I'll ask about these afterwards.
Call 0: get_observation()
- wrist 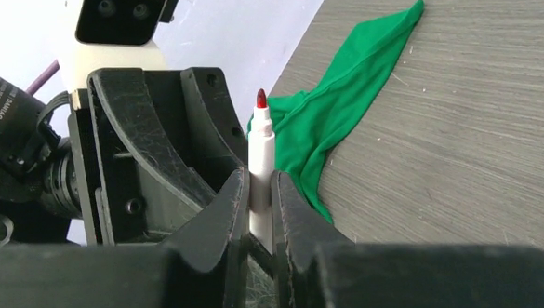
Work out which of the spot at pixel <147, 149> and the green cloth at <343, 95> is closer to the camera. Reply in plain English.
Comparing the spot at pixel <147, 149> with the green cloth at <343, 95>, the nearer to the camera is the spot at pixel <147, 149>.
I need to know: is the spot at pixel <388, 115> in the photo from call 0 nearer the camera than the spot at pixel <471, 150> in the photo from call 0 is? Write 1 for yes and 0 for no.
0
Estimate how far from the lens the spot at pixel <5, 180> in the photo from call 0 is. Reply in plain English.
Measured from the camera, the spot at pixel <5, 180> in the photo from call 0 is 233 mm away.
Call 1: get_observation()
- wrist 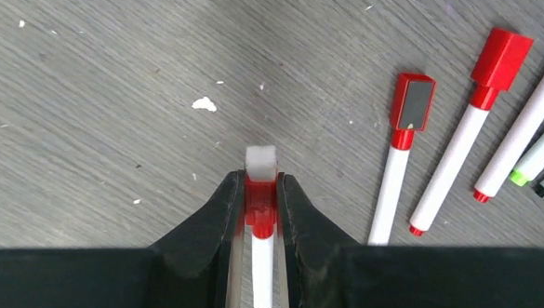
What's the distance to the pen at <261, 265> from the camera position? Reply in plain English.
From the lens, the pen at <261, 265> is about 164 mm away.
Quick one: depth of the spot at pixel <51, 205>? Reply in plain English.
From the viewpoint of this photo, the spot at pixel <51, 205> is 202 mm away.
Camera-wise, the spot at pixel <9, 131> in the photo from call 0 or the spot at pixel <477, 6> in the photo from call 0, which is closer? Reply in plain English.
The spot at pixel <9, 131> in the photo from call 0 and the spot at pixel <477, 6> in the photo from call 0 differ in depth, and the closer of them is the spot at pixel <9, 131> in the photo from call 0.
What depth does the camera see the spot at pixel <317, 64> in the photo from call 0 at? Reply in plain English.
From the lens, the spot at pixel <317, 64> in the photo from call 0 is about 611 mm away.
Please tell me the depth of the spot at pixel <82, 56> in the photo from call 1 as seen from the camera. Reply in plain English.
From where the picture was taken, the spot at pixel <82, 56> in the photo from call 1 is about 169 mm away.
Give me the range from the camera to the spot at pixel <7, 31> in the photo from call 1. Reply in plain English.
The depth of the spot at pixel <7, 31> in the photo from call 1 is 164 mm.
